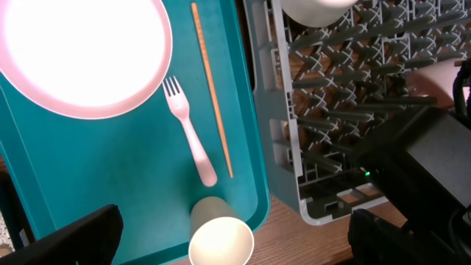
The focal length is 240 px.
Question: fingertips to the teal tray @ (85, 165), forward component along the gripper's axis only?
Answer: About 7.2 inches, forward only.

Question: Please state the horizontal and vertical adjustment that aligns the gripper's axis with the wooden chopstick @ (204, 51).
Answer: The offset is 1.6 inches left and 1.1 inches up.

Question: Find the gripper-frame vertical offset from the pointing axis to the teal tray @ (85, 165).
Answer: For the arm to point straight at the teal tray @ (85, 165), its up/down shift in gripper coordinates is 3.9 inches down.

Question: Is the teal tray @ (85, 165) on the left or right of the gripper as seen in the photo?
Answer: The teal tray @ (85, 165)? left.

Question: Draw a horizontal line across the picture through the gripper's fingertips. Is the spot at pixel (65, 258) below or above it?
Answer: In the picture, the spot at pixel (65, 258) is below the gripper's fingertips.

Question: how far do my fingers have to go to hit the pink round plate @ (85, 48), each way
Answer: 7.0 inches left, 1.5 inches up and 8.8 inches forward to reach the pink round plate @ (85, 48).

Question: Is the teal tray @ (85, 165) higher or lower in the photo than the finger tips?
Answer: In the photo, the teal tray @ (85, 165) appears higher than the finger tips.

